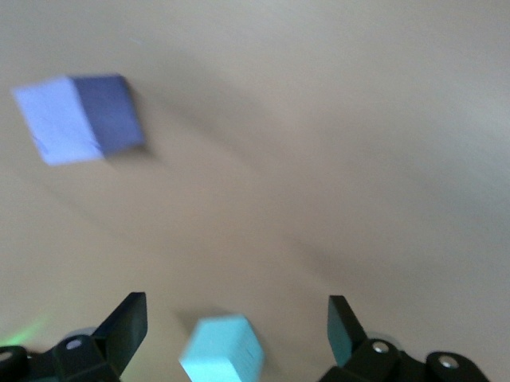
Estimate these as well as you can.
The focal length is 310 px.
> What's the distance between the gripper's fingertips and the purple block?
Roughly 189 mm.
